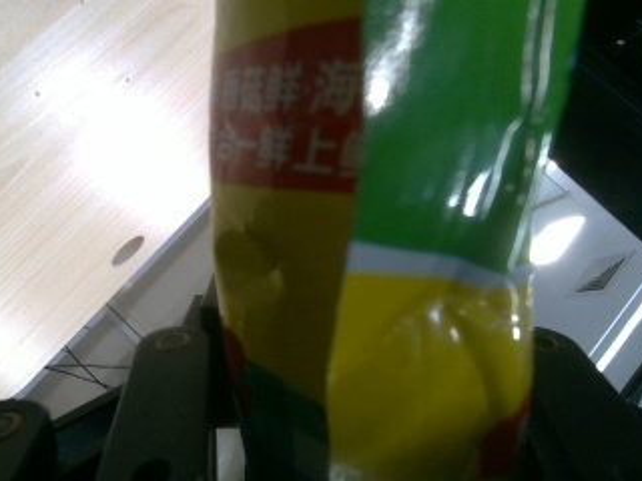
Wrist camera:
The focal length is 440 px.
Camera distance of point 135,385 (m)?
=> 0.064 meters
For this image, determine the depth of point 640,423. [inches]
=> 2.5 inches
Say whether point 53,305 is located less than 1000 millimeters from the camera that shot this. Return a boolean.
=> true
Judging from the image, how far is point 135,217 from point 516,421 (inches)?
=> 20.6 inches
